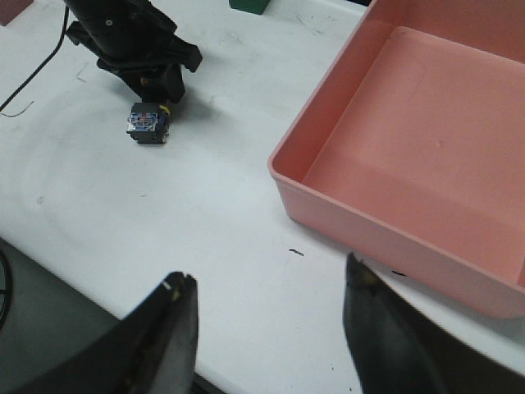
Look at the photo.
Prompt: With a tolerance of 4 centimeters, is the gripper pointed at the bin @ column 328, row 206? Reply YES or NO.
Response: NO

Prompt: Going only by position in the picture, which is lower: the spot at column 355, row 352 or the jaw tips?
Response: the spot at column 355, row 352

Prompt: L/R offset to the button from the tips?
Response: left by 13.0 centimeters

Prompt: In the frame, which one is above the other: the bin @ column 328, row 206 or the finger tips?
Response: the bin @ column 328, row 206

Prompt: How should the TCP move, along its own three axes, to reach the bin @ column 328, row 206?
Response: right by 5.0 centimeters, down by 5.6 centimeters and forward by 19.7 centimeters

